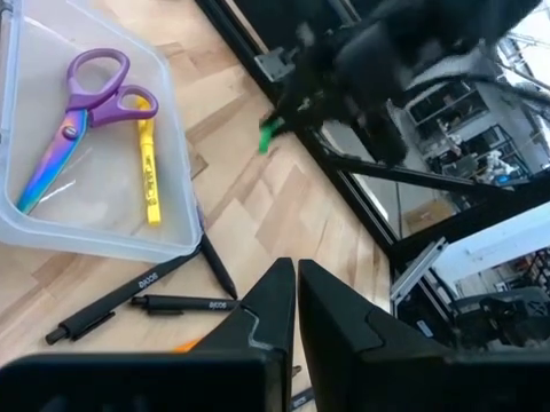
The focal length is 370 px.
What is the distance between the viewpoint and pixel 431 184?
26.04 inches

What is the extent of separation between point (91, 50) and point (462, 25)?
0.949ft

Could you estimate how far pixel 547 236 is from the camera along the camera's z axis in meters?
3.654

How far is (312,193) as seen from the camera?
23.18 inches

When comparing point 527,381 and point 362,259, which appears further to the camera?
point 362,259

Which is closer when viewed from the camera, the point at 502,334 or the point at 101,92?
the point at 101,92

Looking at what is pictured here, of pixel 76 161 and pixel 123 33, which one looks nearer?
pixel 76 161

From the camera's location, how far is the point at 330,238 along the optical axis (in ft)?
1.842

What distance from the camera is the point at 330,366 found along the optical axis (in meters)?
0.072

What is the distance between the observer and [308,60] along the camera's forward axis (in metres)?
0.313

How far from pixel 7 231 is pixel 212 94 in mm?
341

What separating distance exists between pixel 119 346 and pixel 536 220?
14.313 feet

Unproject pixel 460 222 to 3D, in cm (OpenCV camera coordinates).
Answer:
(32.9, 3.0, 67.0)

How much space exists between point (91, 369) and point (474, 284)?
496.6cm

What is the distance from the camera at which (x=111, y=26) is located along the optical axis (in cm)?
33.9

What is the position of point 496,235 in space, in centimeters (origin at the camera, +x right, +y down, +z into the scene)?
(231.2, 30.6, 392.8)

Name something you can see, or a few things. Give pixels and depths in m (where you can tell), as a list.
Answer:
- yellow marker (147, 161): 0.315 m
- pen (267, 137)

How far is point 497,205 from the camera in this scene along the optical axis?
63.7cm
